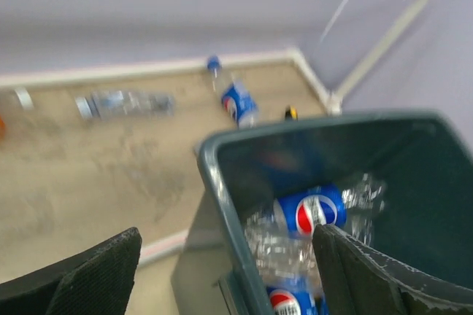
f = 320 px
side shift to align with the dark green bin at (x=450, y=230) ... right: 244 mm
